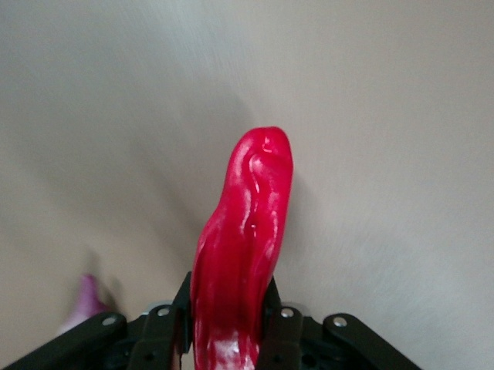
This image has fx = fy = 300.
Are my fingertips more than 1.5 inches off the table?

No.

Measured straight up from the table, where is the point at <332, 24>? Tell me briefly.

The point at <332, 24> is 0.0 inches above the table.

